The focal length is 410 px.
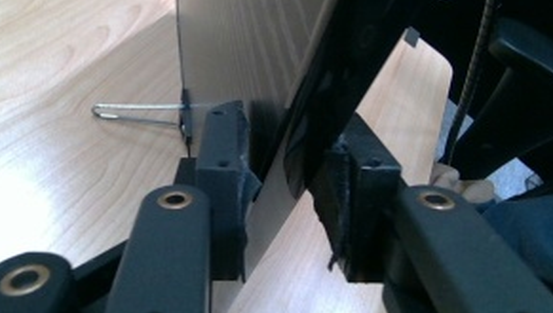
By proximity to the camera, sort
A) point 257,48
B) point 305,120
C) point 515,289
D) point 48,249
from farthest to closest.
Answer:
1. point 48,249
2. point 257,48
3. point 305,120
4. point 515,289

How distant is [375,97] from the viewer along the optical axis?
19.75 inches

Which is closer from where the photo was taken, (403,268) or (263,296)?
(403,268)

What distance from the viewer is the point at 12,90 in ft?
0.925

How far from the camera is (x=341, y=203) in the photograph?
8.5cm

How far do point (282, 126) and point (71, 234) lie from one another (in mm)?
224

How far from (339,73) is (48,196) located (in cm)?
25.2

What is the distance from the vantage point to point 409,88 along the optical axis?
1.802ft

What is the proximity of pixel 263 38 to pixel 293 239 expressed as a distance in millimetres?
262

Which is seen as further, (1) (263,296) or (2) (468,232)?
(1) (263,296)

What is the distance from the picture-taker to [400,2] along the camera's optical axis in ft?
0.201

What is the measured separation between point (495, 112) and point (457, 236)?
0.522m

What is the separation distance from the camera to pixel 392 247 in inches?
3.21

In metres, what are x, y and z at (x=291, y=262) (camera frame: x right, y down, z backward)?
(0.011, 0.083, -0.330)

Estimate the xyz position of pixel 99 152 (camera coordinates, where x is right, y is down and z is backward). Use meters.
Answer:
(-0.130, -0.003, -0.294)

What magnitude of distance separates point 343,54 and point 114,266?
54 millimetres

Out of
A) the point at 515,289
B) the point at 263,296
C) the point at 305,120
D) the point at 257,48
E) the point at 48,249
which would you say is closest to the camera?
the point at 515,289

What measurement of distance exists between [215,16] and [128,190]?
0.154 meters

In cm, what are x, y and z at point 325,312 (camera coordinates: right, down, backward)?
(3.6, 11.8, -32.5)

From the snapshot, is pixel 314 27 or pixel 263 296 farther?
pixel 263 296

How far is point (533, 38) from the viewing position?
49.6 cm

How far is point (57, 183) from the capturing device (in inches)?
10.54

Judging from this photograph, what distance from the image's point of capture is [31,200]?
0.833 feet
